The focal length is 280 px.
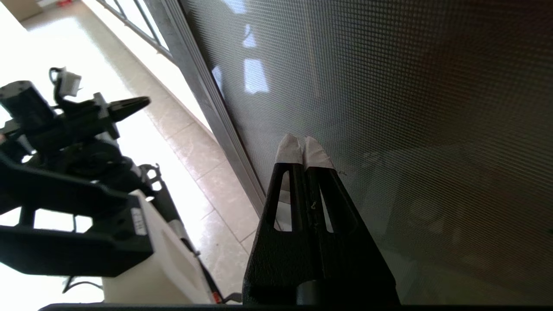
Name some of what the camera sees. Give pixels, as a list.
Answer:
- door (389,107)

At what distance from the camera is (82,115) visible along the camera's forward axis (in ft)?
1.68

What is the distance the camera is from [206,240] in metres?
1.60

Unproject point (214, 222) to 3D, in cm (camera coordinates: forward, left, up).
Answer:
(167.2, 38.1, -39.7)

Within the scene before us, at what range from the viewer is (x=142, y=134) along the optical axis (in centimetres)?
252.9

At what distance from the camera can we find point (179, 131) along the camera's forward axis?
7.875 feet

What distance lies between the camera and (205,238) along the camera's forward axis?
1613 millimetres

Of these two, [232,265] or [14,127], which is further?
[232,265]

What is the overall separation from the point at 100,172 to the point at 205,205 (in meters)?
1.23

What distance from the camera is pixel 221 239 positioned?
5.183 feet

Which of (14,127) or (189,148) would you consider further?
(189,148)

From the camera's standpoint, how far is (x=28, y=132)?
0.48 metres

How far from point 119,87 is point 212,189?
233.8 centimetres

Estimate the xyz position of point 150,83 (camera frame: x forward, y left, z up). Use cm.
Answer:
(318.0, 146.5, 83.7)

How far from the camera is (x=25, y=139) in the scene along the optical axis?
19.40 inches

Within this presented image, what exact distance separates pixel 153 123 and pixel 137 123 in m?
0.20

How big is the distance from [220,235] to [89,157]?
3.759ft
